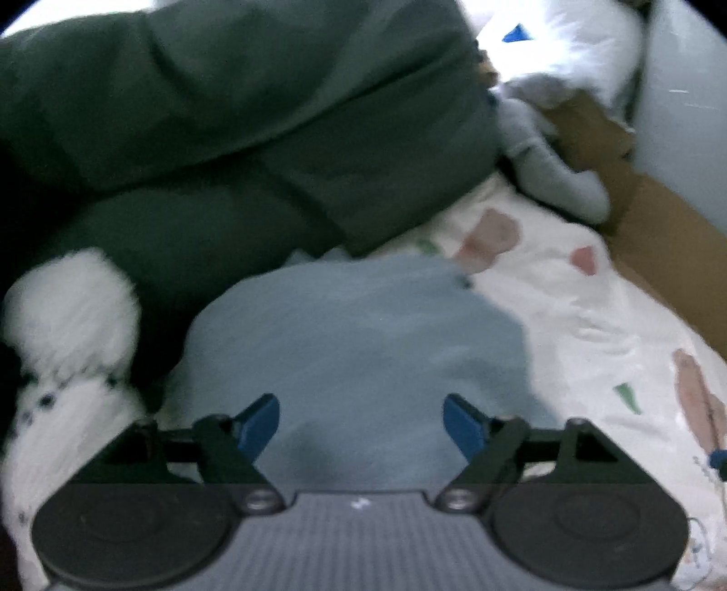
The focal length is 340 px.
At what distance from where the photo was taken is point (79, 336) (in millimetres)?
180

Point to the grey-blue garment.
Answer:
(359,346)

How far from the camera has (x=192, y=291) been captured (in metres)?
0.32

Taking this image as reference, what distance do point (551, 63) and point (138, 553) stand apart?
0.78 m

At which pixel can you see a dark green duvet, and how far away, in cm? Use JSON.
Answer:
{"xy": [236, 118], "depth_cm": 27.9}

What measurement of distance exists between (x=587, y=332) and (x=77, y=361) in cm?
55.5

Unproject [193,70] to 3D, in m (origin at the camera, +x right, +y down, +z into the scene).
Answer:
(-0.149, -0.219, 0.224)

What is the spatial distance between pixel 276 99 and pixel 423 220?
0.28 metres

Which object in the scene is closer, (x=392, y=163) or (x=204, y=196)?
(x=204, y=196)

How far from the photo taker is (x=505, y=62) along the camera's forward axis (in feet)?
1.67

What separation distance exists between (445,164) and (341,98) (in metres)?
0.20

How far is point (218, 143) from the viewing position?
0.28 metres

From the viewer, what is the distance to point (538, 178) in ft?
1.61

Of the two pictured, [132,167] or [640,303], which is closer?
[132,167]

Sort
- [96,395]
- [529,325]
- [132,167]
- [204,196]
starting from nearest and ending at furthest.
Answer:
[96,395] < [132,167] < [204,196] < [529,325]

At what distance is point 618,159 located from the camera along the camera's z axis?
0.50 meters

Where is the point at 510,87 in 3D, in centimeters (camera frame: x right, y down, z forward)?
(32.1, -47.1, 54.4)

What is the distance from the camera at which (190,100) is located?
0.24 meters

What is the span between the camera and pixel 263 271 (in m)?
0.37
